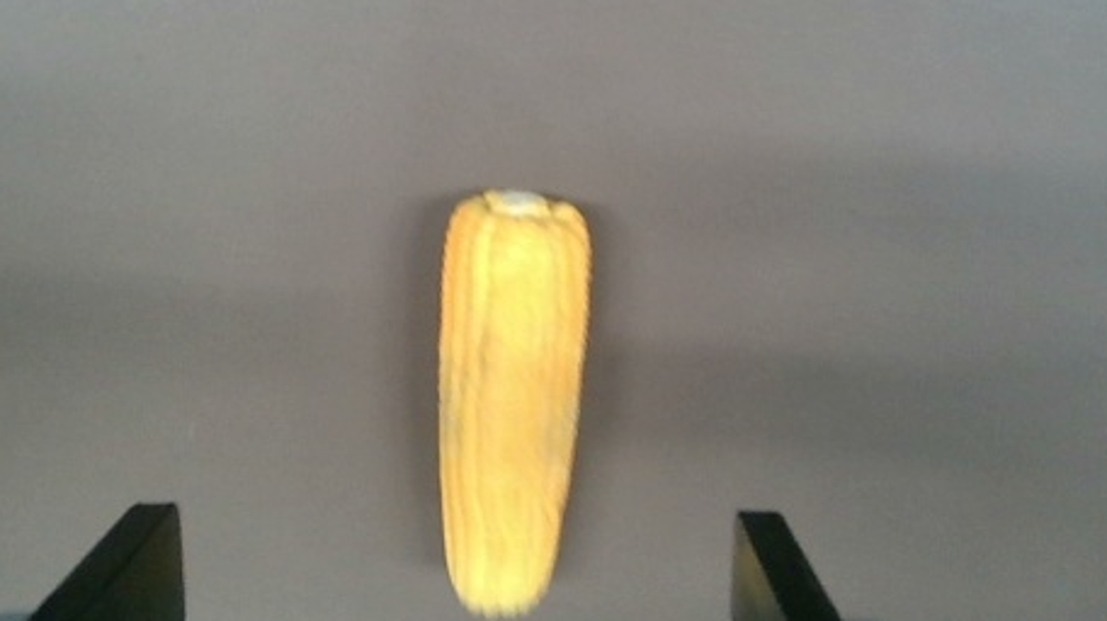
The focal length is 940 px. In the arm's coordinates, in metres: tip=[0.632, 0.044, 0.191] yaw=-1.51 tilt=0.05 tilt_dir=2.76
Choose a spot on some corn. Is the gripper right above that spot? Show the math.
Corn: pixel (518, 248)
Where the gripper would land: (501, 299)
Gap right in the picture ~ 0.005 m
Gap up in the picture ~ 0.017 m
Picture right, in the arm's axes = (cos(yaw), sin(yaw)) = (cos(-1.51), sin(-1.51)) = (0.061, -0.998)
Picture up, in the arm's axes = (-sin(yaw), cos(yaw)) = (0.998, 0.061)
Move = gap right * picture right + gap up * picture up = 0.005 * (0.061, -0.998) + 0.017 * (0.998, 0.061) = (0.017, -0.004) m
New position = tip + move = (0.632, 0.044) + (0.017, -0.004) = (0.649, 0.040) m
Length of the move = sqrt(0.017**2 + (-0.004)**2) = 0.017 m
Lined up (within 0.02 m)? 0.017 < 0.02, so yes
